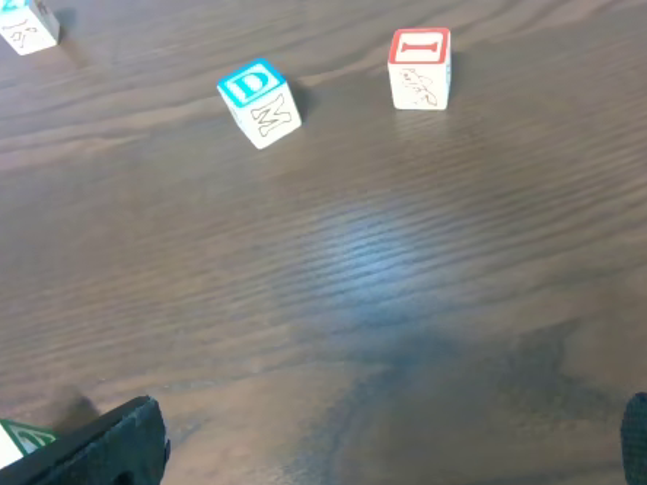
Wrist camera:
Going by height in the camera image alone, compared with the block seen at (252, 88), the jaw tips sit lower.
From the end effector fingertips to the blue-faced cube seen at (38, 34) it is 40.4 cm.
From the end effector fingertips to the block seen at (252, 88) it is 20.9 cm.
